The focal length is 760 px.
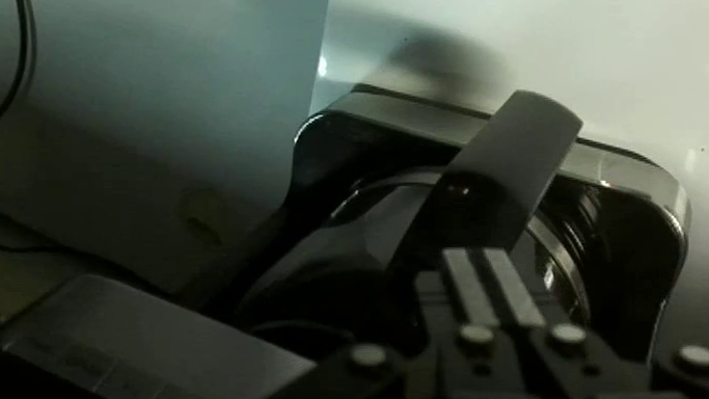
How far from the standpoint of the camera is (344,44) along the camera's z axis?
438mm

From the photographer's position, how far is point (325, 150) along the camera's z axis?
422 mm

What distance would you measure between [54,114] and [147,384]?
1.970 feet

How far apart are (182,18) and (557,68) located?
0.361 meters

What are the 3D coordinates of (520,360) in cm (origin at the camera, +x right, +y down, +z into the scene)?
(2.8, 2.8, 13.0)

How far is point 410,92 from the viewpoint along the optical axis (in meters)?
0.431

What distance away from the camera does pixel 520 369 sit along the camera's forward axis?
0.407ft

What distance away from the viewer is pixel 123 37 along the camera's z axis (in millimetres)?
675

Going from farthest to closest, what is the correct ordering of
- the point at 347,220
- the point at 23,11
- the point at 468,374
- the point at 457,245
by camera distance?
1. the point at 23,11
2. the point at 347,220
3. the point at 457,245
4. the point at 468,374

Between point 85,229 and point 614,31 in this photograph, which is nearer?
point 614,31

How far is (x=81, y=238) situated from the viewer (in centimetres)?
80.1

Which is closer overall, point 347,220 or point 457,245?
point 457,245

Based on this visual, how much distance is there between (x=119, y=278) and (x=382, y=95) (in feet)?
1.514

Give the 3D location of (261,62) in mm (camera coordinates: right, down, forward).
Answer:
(-76, -111, 622)

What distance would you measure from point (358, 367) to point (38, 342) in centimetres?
15.0

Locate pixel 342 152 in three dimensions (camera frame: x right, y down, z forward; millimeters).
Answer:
(-7, -26, 417)

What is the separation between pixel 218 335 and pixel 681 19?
0.852 ft

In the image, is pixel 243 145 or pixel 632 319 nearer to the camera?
pixel 632 319

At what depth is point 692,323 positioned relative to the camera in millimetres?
408

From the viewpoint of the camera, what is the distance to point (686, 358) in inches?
4.86

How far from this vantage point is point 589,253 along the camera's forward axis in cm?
37.3

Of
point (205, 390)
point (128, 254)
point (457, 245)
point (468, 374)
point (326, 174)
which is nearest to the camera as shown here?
point (468, 374)

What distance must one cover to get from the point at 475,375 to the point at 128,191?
2.211ft
